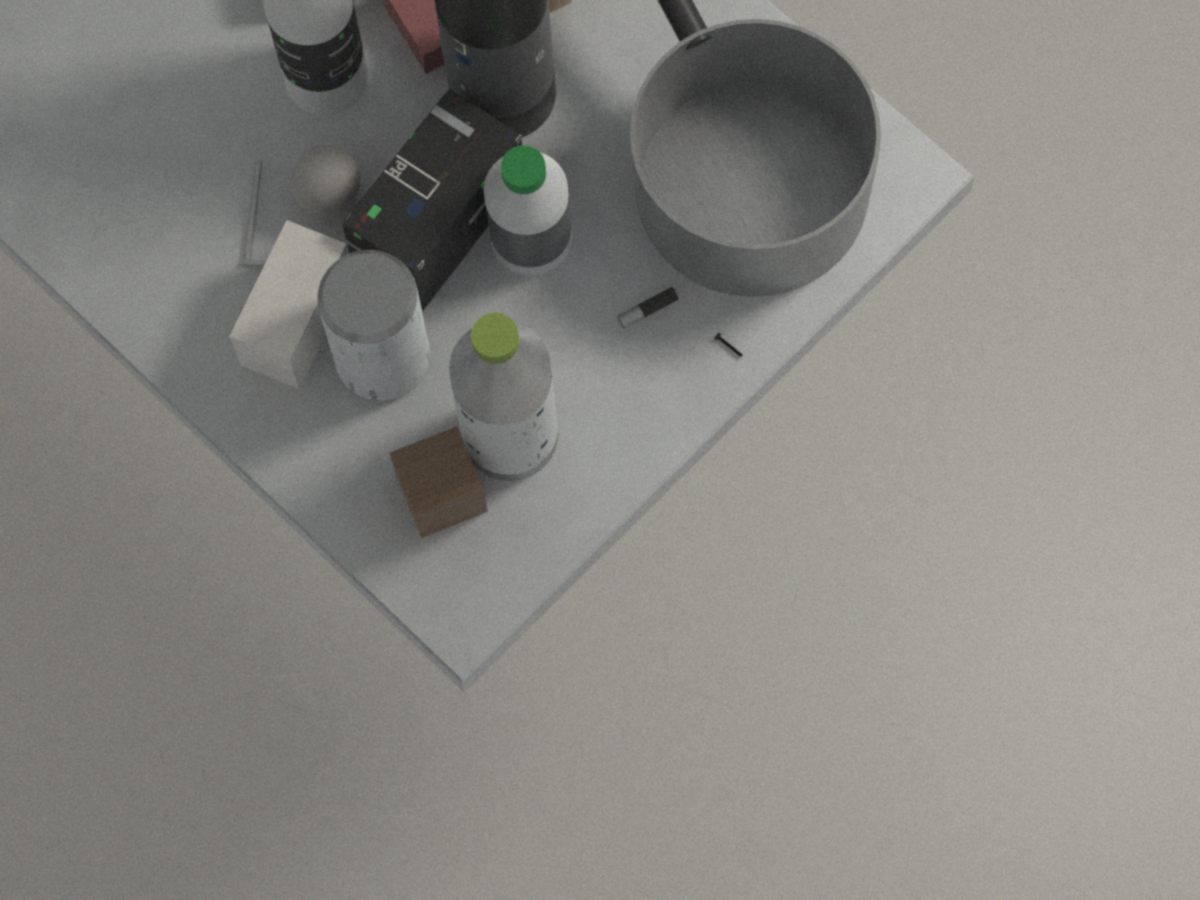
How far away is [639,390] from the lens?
221.7 centimetres

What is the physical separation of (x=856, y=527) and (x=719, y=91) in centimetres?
80.2

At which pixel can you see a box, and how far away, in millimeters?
(433,193), 2186 millimeters

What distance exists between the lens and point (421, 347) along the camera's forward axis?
217.6cm

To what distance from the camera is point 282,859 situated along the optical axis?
9.552ft

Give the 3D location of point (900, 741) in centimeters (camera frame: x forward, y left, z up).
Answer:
(293.2, -27.5, -26.6)

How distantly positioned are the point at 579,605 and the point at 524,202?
887 mm

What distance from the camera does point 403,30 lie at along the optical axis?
7.507ft

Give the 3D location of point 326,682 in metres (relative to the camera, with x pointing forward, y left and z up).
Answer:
(2.963, 0.253, -0.215)

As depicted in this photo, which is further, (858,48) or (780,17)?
(858,48)

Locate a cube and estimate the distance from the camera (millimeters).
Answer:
[439, 481], 2148 millimeters

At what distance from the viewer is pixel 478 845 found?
2.911 m

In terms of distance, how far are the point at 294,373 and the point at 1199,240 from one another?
119.3 cm

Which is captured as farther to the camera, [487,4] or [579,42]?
[579,42]

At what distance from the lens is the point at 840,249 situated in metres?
2.219

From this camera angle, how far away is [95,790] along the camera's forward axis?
2936 mm

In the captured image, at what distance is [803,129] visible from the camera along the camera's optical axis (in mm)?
2272

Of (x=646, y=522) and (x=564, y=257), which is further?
(x=646, y=522)

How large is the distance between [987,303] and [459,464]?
1.037 metres
